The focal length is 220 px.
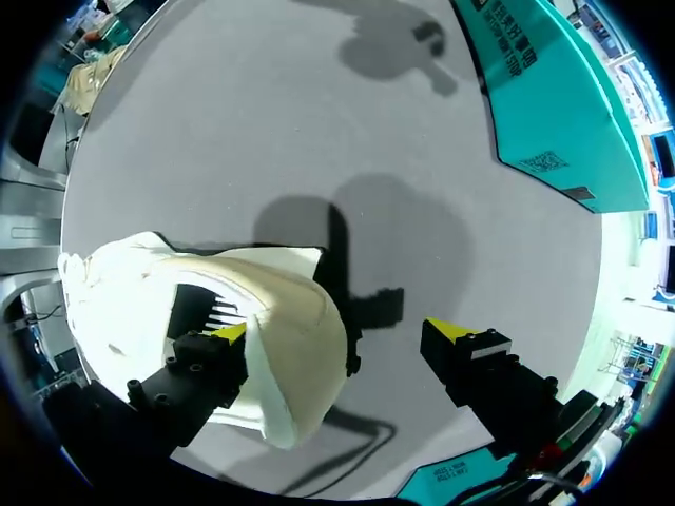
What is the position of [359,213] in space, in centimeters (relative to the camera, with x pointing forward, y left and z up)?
(16.6, -1.2, 2.2)

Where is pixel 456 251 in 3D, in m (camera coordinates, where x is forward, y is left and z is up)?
(0.171, -0.096, -0.007)

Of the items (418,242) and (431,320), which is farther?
(418,242)

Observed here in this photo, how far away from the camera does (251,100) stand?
0.520ft

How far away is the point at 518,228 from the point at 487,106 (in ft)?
0.447

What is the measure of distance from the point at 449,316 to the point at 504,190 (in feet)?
0.442

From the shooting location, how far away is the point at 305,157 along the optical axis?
0.163m

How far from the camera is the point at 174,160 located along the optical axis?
6.06 inches

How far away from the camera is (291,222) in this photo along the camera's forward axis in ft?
0.534

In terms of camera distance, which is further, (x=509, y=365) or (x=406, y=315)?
(x=406, y=315)

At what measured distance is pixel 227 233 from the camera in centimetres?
15.9

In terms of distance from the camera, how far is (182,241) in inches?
6.15

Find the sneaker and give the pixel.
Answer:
[264, 315]

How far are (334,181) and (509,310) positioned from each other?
214mm

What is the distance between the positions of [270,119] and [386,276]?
160 mm

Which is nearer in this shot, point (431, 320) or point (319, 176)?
point (431, 320)

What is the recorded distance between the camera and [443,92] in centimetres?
17.0

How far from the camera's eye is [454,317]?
0.172m
